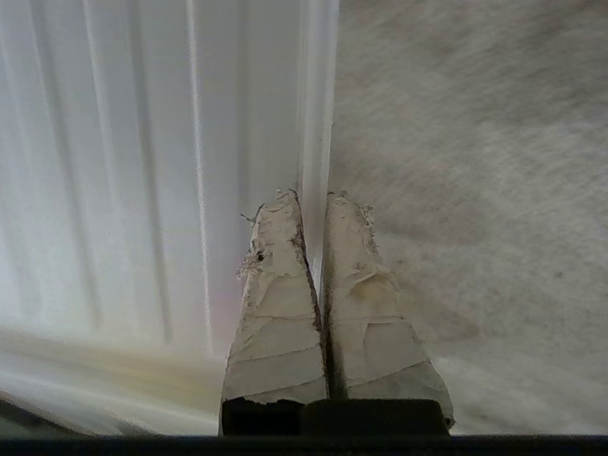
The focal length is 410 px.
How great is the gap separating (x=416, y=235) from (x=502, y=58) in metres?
0.089

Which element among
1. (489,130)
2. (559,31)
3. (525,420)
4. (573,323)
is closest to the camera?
(559,31)

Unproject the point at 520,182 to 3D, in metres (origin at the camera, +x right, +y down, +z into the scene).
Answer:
(0.084, -0.018, 0.165)

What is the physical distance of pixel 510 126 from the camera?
150 millimetres

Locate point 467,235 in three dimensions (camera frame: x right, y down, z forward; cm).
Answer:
(7.4, 0.3, 19.2)

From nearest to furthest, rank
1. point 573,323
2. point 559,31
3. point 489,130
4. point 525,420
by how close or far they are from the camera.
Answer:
point 559,31, point 489,130, point 573,323, point 525,420

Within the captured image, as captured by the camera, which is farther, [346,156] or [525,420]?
[525,420]

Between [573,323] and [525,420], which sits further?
[525,420]

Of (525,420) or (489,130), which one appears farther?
(525,420)

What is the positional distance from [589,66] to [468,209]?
2.69 inches

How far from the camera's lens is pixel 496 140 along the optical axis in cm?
15.5

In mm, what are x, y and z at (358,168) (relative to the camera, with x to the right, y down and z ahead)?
(24, -26, 184)

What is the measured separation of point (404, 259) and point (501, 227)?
0.051m

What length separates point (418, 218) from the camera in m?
0.194

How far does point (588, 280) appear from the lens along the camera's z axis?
188 millimetres

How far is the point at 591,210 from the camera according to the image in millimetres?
164

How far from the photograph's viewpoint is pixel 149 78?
0.168m

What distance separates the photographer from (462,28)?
0.434ft

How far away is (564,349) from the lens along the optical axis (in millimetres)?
228

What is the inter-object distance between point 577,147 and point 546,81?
0.094 feet

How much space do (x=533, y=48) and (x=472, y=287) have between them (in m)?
0.122

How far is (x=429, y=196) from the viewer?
0.183 meters

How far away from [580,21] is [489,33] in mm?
23
